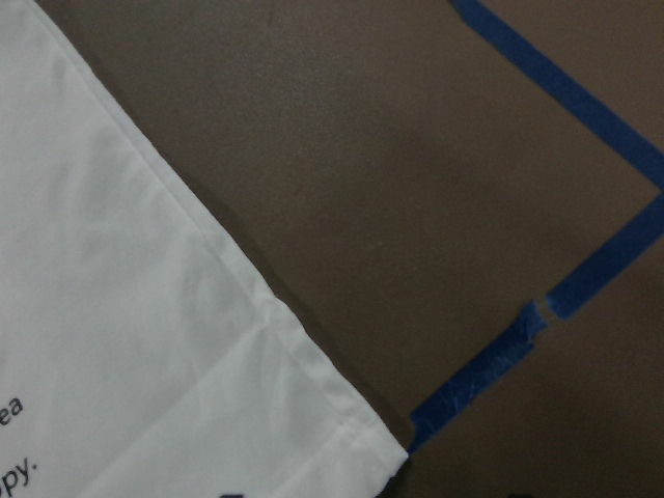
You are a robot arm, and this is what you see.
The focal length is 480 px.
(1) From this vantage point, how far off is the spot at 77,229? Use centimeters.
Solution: 20.2 cm, roughly.
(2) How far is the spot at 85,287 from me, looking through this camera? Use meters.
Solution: It's about 0.196 m away.
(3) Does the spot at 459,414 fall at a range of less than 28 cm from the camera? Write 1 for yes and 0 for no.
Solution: 1
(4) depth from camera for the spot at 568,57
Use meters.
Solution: Its depth is about 0.178 m.
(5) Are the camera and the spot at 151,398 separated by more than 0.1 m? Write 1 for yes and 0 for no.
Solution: 1
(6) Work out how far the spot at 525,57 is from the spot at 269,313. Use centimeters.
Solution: Approximately 13.6 cm.
